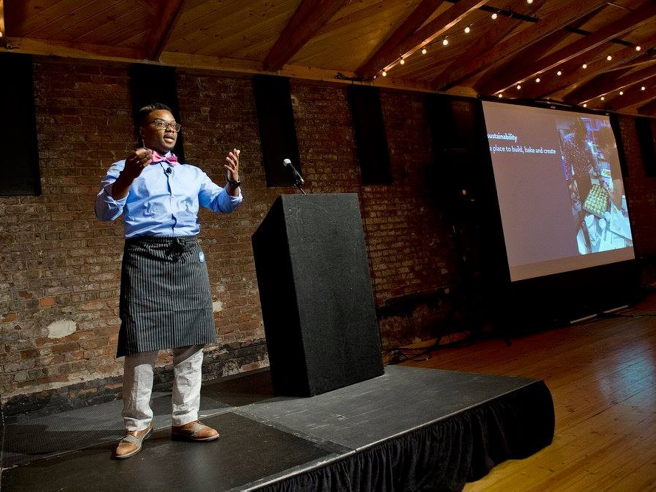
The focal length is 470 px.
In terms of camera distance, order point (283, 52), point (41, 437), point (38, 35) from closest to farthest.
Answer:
point (41, 437) < point (38, 35) < point (283, 52)

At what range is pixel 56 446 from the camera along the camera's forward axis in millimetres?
2186

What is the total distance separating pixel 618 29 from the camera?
523 cm

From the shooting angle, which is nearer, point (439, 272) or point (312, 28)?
point (312, 28)

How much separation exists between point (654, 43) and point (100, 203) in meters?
6.75

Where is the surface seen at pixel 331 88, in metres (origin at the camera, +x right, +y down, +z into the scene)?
(0.04, -1.84, 5.46)

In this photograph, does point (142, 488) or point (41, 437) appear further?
point (41, 437)

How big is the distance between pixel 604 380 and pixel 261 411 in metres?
2.43

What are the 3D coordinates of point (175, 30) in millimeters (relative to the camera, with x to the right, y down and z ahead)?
(-1365, -1925, 4146)

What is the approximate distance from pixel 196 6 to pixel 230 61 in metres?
0.83

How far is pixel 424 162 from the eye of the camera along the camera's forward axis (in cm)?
603

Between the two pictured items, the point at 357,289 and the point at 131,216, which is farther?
the point at 357,289

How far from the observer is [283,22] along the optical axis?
4.41m

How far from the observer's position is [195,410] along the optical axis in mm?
2005

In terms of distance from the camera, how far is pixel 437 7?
4.42 m

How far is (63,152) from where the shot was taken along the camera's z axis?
3.92 metres

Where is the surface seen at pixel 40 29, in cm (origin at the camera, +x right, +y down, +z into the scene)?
(-235, -177, 376)

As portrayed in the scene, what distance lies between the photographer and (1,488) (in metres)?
1.69

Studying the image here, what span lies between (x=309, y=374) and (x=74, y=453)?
1095mm

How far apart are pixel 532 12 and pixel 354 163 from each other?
246 cm

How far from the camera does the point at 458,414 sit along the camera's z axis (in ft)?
6.43

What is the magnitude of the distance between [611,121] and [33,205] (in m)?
8.85

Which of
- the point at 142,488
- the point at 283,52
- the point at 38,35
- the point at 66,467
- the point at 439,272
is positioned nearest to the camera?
the point at 142,488
